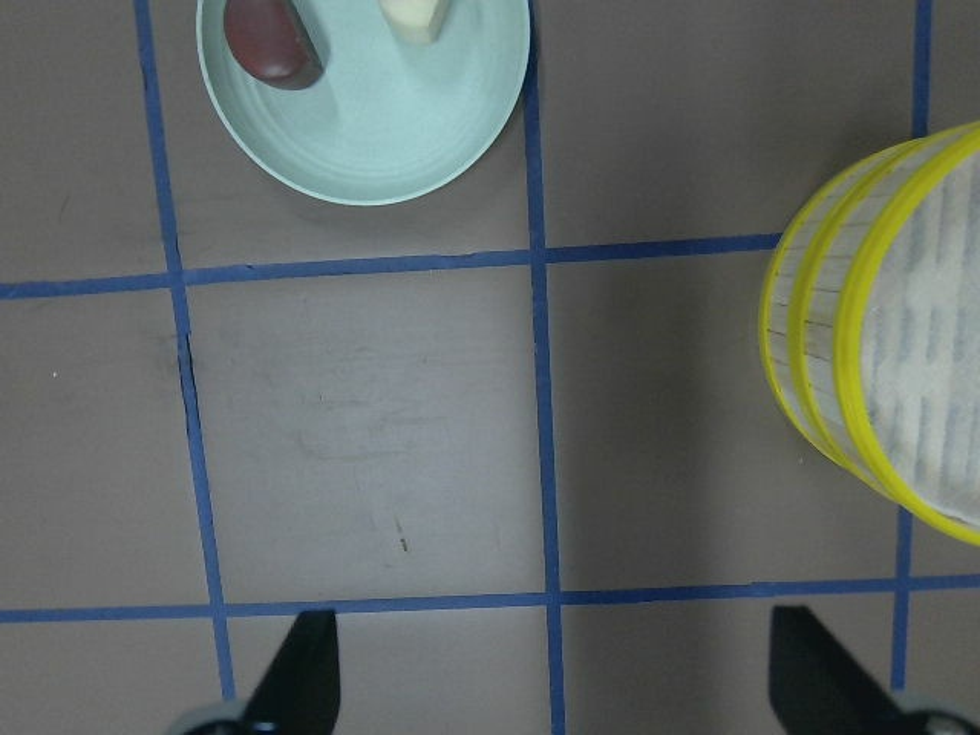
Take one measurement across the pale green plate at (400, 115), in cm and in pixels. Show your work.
Real size ≈ 18.4 cm
Opposite edges: (213, 102), (515, 102)
Apparent size = 515 - 213 = 302 px
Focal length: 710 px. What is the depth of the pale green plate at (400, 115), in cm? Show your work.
Depth = focal length * real size / apparent size = 710 * 18.4 / 302 = 43.3 cm
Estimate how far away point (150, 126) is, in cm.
45.9
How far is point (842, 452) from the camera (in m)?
0.380
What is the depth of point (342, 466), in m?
0.491
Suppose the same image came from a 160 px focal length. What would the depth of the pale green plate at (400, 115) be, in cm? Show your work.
Depth = focal length * real size / apparent size = 160 * 18.4 / 302 = 9.7 cm
